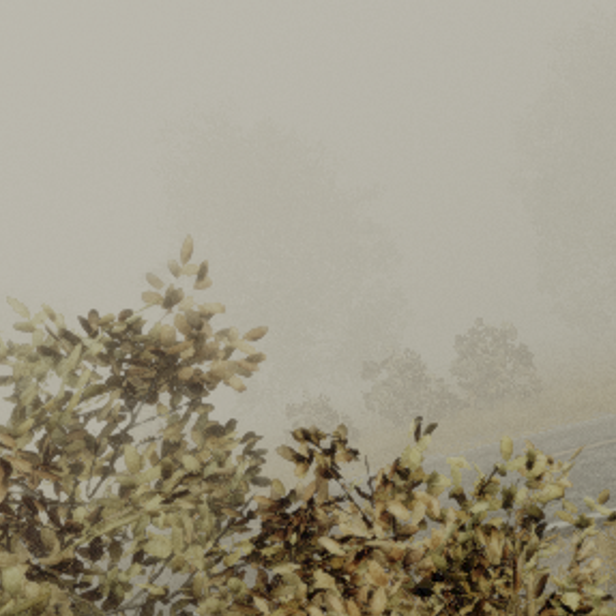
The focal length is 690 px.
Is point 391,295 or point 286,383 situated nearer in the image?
point 286,383

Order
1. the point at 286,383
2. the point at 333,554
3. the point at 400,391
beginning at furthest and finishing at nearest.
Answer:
the point at 286,383 → the point at 400,391 → the point at 333,554

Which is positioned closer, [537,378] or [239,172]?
[537,378]

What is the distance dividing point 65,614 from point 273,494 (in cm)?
120

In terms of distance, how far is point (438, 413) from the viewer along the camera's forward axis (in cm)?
2141

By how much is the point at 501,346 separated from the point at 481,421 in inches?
153

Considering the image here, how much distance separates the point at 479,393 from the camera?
21.8 metres

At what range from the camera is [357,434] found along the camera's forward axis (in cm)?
2173

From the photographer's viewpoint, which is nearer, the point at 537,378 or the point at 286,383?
the point at 537,378

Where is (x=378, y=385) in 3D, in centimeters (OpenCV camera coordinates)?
(231, 246, 2126)

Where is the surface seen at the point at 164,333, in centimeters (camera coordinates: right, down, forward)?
(-69, 14, 358)

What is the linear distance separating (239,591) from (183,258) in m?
2.17

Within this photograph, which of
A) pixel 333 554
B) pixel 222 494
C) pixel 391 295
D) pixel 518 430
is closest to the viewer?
pixel 333 554

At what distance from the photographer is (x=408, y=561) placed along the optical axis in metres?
2.34

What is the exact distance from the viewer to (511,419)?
679 inches

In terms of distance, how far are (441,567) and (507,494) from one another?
55cm
